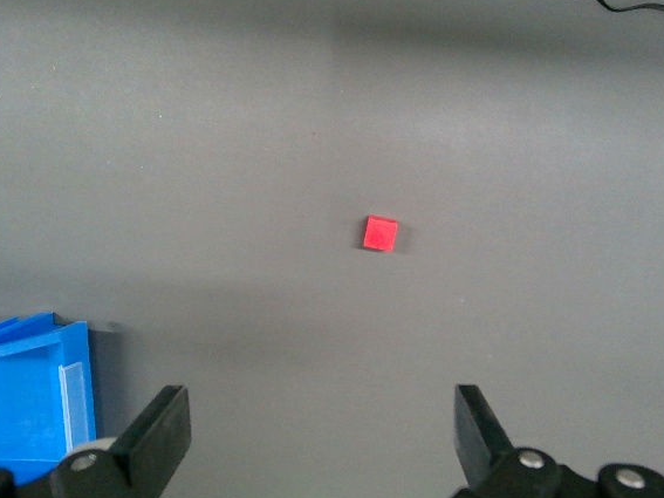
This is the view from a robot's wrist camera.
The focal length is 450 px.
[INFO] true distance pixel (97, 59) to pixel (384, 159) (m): 0.386
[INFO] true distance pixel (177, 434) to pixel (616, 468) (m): 0.120
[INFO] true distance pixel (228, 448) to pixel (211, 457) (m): 0.031
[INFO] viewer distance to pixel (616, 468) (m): 0.097
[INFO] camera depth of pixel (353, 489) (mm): 663
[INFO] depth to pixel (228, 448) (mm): 663
